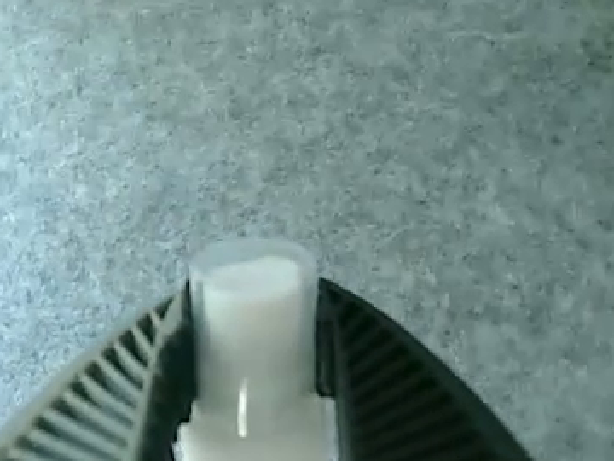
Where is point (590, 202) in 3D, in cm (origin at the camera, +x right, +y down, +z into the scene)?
(10.2, -1.0, 27.9)

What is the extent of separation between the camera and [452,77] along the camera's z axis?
0.297m

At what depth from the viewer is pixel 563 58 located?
0.945ft

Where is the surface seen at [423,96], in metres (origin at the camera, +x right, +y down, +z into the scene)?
(0.045, -0.052, 0.299)

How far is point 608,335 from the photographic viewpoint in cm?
27.1

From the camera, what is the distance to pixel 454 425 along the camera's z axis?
3.87 inches

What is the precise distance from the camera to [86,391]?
0.105 meters

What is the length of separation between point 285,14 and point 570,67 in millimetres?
117

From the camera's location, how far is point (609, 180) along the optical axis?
0.278 meters

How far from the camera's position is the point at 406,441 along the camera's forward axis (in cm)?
9.7

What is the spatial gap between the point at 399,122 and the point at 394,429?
0.706ft

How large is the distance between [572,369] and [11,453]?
22.2 cm

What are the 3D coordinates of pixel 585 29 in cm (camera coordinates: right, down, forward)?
(10.3, -7.4, 28.7)

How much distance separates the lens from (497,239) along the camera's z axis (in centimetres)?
28.7

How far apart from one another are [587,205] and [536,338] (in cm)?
5.1

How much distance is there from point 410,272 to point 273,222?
0.060 meters

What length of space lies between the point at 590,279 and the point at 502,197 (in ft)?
0.139

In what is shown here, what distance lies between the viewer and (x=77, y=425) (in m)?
0.098
